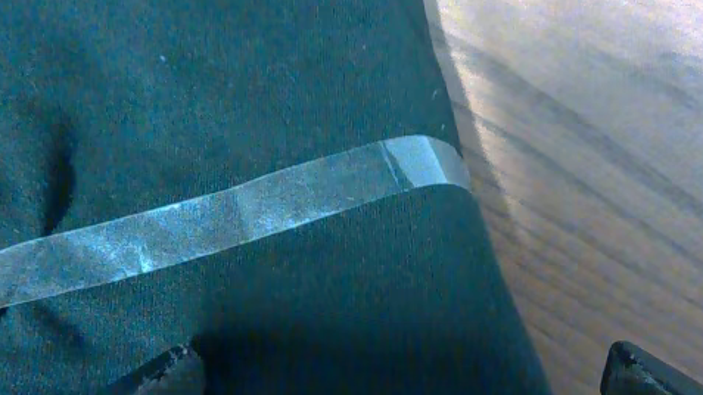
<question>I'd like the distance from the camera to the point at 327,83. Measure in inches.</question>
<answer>4.4 in</answer>
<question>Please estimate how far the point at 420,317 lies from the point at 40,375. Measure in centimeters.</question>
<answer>7.0 cm</answer>
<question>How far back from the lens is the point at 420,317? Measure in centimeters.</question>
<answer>9.4 cm</answer>
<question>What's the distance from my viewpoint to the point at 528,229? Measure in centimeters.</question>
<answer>13.8 cm</answer>
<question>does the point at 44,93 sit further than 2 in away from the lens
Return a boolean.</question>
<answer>true</answer>
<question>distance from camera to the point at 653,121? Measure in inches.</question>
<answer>5.7 in</answer>
